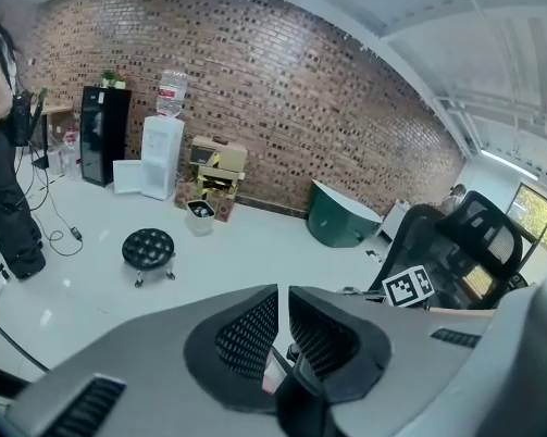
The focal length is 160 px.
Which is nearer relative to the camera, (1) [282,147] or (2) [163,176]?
(2) [163,176]

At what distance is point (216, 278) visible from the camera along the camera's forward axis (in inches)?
48.24

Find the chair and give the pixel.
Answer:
[471, 242]

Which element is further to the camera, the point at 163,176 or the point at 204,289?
the point at 163,176

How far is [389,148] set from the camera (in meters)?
1.88

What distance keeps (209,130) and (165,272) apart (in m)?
1.48

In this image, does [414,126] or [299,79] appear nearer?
[299,79]

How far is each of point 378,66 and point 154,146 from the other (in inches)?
106.57

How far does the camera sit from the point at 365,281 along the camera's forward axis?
5.537 feet

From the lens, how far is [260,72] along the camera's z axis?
1319mm

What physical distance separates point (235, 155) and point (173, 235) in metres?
0.95

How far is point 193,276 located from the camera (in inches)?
45.81

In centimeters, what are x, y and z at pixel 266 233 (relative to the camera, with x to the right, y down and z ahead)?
(-7.5, 16.8, 186.2)

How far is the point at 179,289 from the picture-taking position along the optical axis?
104.7 centimetres

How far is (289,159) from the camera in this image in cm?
191.1

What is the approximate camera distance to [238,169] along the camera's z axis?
1.60m

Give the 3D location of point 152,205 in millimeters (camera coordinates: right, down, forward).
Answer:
(-1264, -103, 1516)

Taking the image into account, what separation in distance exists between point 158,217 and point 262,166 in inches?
50.33
